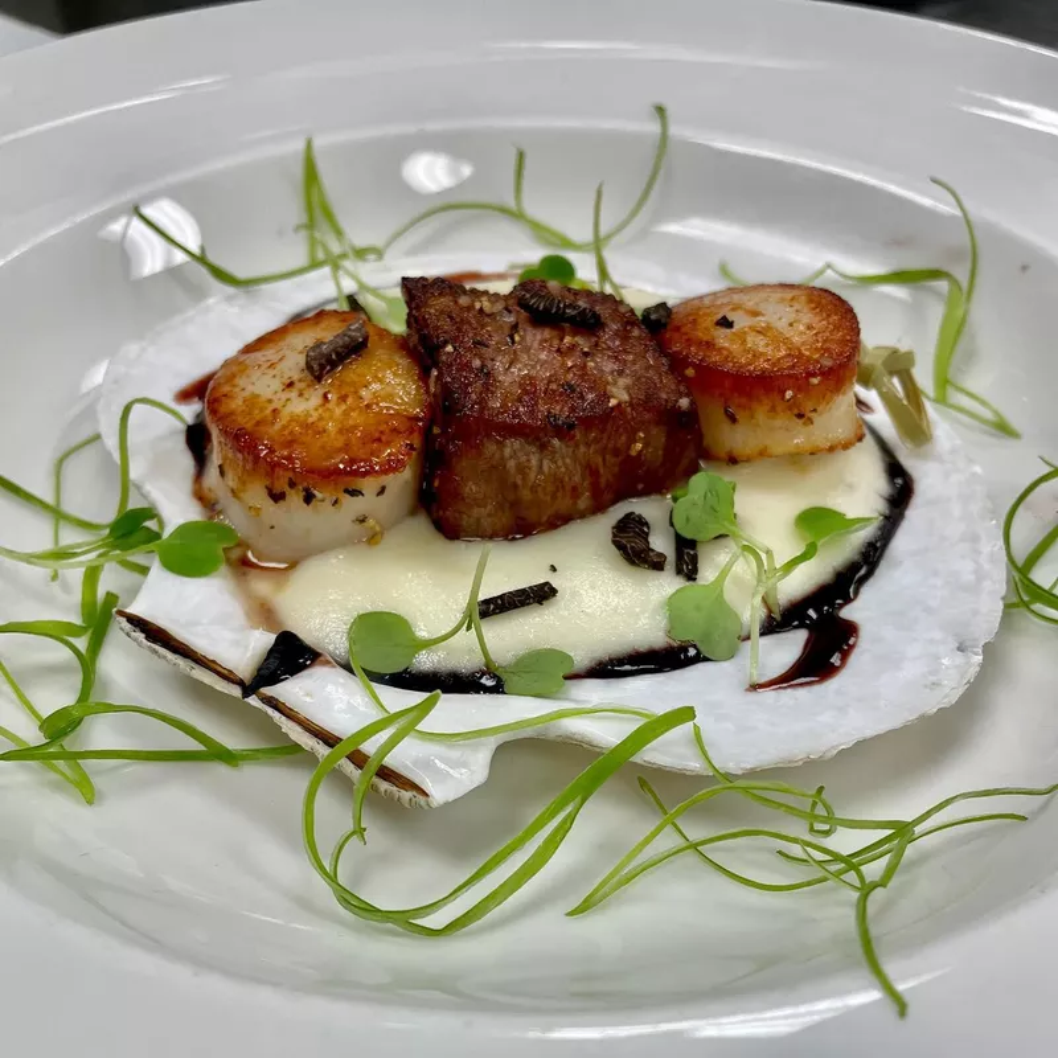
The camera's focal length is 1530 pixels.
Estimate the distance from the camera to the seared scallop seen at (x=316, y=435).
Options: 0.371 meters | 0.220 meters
0.220 meters
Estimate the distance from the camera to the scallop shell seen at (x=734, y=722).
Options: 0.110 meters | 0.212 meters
0.212 meters
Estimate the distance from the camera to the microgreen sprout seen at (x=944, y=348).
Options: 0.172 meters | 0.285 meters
0.285 meters
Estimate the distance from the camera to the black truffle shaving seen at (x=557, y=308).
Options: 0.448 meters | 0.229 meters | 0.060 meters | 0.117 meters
0.229 meters
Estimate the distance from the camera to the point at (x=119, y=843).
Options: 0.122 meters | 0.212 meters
0.212 meters
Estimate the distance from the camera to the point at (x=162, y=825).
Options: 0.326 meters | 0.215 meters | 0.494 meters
0.215 meters
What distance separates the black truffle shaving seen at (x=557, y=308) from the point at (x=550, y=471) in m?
0.025 meters
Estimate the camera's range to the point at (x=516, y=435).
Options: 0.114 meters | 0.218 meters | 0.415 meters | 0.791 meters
0.218 meters
